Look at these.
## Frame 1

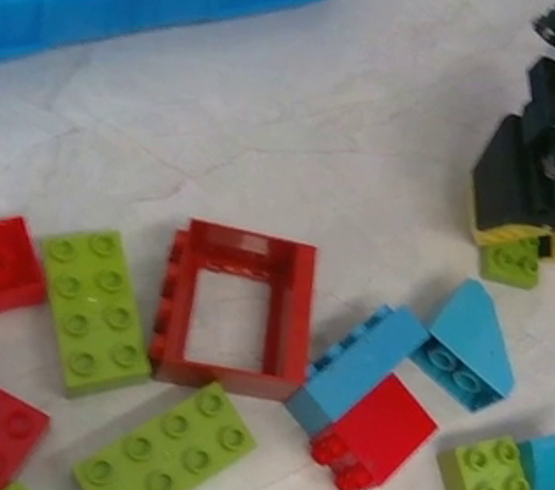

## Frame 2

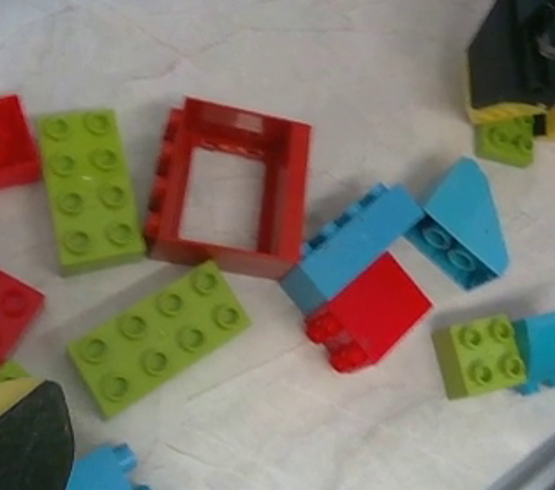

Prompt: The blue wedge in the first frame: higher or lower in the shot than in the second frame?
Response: lower

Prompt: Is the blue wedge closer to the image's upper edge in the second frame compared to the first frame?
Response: yes

